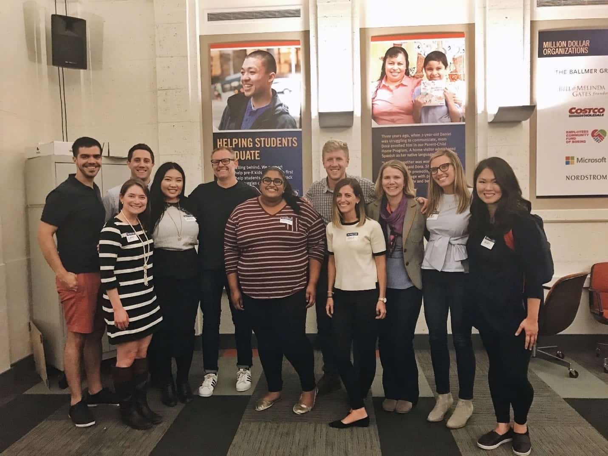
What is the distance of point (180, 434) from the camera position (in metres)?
2.40

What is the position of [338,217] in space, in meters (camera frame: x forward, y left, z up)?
(2.41, -0.21, 0.06)

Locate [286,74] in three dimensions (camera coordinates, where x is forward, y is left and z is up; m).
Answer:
(3.93, 0.17, 1.51)

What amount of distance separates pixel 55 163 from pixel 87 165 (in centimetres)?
77

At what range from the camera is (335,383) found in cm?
293

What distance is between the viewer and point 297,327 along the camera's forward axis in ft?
8.10

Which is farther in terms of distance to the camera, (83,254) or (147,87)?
(147,87)

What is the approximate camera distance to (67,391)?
303 centimetres

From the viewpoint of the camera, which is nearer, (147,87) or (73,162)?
(73,162)

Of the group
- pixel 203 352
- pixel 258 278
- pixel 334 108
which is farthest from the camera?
pixel 334 108

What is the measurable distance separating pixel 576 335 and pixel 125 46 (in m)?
5.22

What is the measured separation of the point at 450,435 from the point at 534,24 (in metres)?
3.68

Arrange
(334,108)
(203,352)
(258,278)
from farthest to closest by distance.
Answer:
(334,108)
(203,352)
(258,278)

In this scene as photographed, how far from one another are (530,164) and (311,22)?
8.18ft

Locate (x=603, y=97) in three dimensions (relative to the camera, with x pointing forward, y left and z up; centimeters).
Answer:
(372, -280, 121)

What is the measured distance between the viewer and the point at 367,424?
7.94 ft

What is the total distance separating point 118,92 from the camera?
4.02 metres

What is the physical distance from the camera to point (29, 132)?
3453mm

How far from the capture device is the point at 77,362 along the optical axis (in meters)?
2.57

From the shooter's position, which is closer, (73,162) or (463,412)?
(463,412)

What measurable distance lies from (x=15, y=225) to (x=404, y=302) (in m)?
3.12

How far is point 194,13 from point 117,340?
10.4ft

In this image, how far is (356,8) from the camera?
12.5 ft
